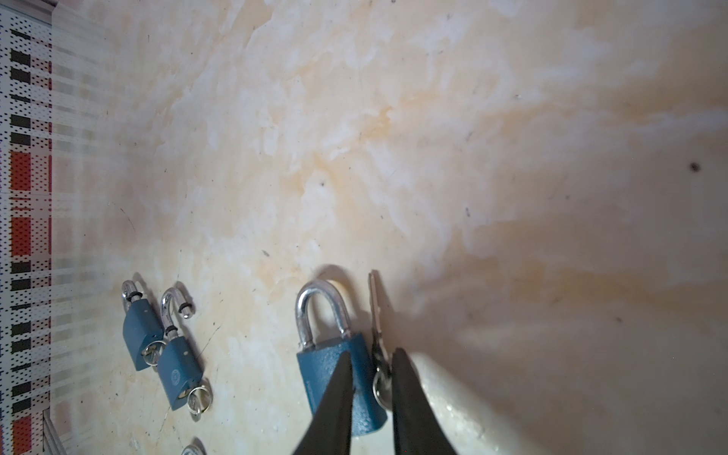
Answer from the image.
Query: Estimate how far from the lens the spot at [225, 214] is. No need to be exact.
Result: Maybe 18 cm.
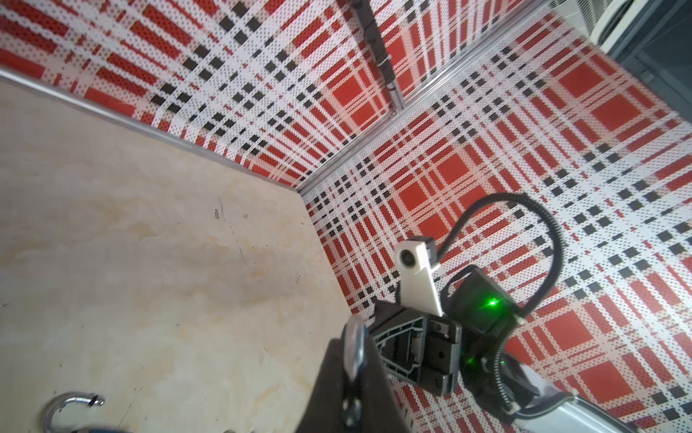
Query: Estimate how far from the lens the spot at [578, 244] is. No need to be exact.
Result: Maybe 61 cm.
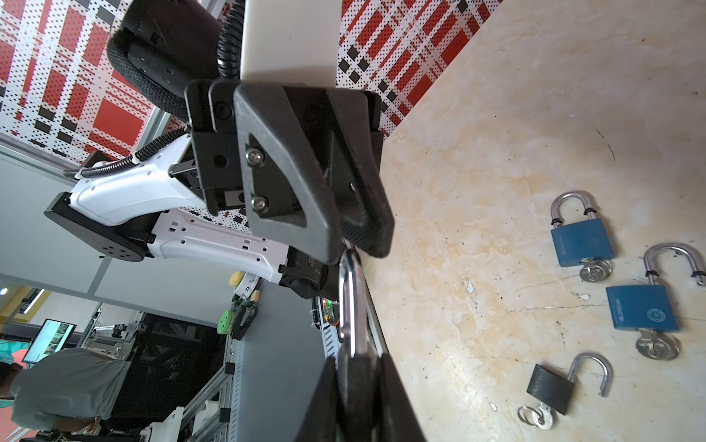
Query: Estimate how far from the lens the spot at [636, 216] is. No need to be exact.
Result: Maybe 26 cm.
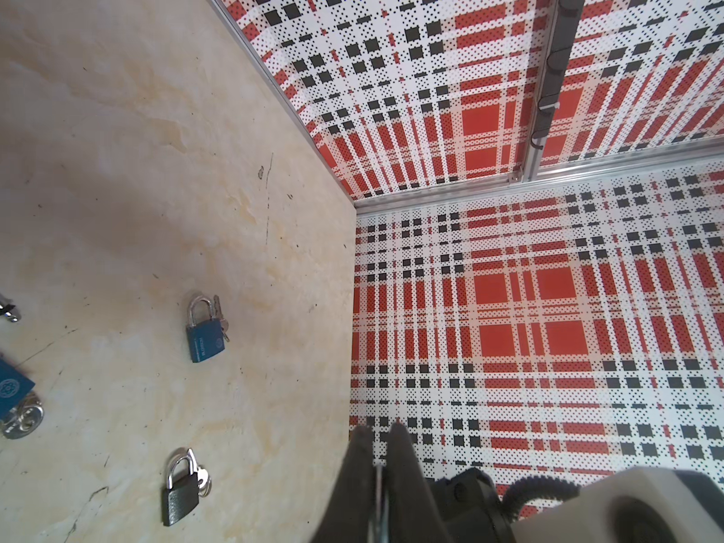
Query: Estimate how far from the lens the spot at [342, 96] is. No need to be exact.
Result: Maybe 59 cm.
